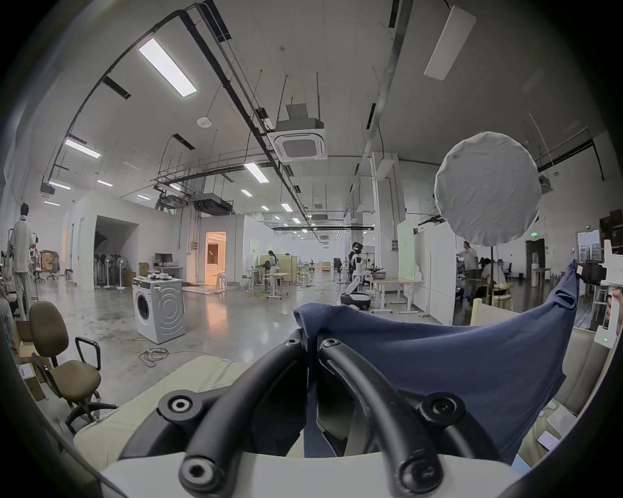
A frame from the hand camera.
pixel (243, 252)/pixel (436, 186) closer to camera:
pixel (436, 186)
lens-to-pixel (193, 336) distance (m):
2.19
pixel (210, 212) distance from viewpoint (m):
6.58
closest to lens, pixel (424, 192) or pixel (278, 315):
pixel (278, 315)
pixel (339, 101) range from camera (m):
3.76
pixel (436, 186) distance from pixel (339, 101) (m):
4.39
